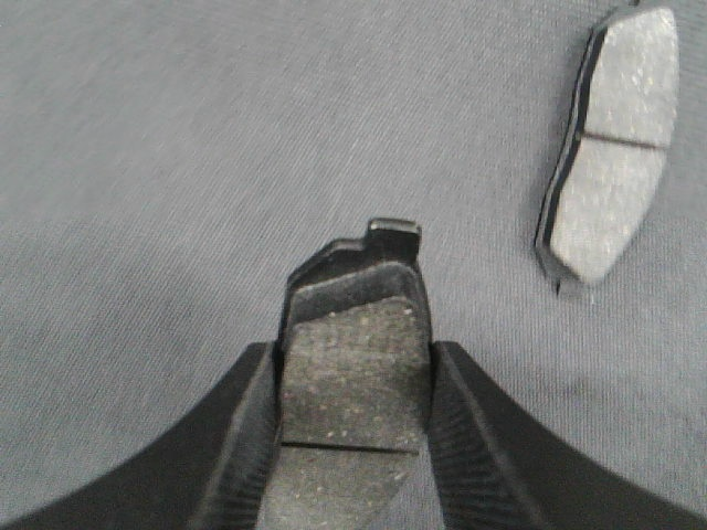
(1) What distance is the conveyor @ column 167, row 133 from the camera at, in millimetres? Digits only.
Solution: 225
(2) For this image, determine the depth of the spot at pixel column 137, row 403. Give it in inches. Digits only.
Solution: 9.4
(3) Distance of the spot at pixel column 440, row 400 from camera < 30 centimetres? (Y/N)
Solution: Y.
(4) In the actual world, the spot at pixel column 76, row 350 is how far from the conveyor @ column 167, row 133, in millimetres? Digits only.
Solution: 101
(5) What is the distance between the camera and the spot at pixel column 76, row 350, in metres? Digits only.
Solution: 0.236
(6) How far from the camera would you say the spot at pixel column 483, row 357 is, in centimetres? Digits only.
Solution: 23.3
